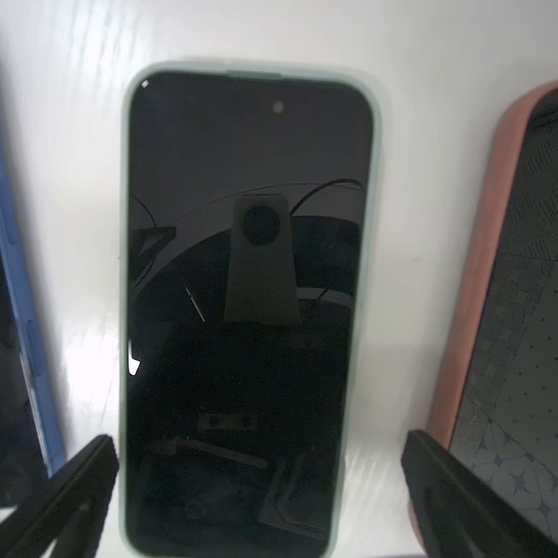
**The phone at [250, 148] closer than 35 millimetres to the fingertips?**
No

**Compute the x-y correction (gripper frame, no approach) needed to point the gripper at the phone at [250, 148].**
Left: 3 millimetres, up: 77 millimetres

